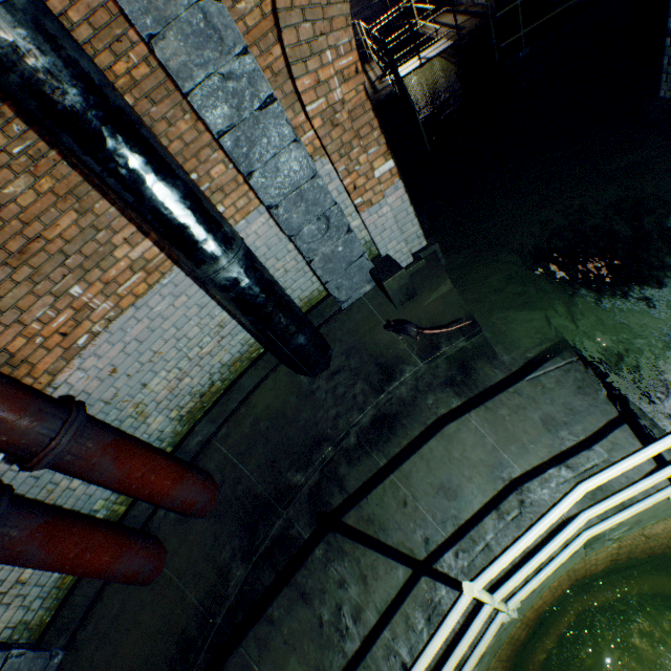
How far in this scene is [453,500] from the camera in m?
2.92

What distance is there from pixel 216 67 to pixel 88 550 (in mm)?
4489

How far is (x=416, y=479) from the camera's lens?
3.18 meters

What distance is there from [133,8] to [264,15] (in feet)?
3.39

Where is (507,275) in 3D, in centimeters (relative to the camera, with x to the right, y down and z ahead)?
(219, -77, 426)

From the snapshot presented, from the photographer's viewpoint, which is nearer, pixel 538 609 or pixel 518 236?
pixel 518 236

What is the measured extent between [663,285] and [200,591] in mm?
5614

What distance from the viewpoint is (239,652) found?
3020 mm

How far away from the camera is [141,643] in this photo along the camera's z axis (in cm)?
336

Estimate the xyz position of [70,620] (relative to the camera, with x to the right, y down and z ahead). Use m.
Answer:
(-2.76, 2.96, 3.49)

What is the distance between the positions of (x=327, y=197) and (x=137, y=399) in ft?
10.2

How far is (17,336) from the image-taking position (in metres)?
3.00

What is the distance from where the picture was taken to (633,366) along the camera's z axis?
3.13 m

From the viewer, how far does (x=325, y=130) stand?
11.2 feet

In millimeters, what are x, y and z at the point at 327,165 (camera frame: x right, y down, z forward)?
(-87, -1891, 3725)

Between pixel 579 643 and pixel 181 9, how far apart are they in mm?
14506

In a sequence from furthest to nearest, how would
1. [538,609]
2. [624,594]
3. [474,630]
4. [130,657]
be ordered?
[624,594]
[538,609]
[130,657]
[474,630]

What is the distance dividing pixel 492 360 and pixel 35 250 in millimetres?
4438

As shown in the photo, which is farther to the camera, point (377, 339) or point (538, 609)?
point (538, 609)

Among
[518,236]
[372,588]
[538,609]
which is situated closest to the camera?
[372,588]

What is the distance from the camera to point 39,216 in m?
2.86

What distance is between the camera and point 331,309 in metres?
4.64

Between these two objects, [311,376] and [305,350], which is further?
[311,376]
